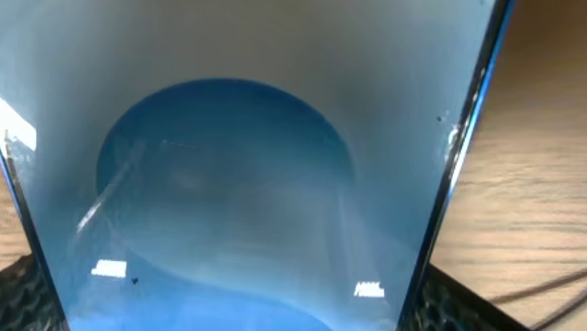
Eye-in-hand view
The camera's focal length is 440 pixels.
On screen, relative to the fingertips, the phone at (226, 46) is higher.
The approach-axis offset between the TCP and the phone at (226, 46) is 0.094 meters.
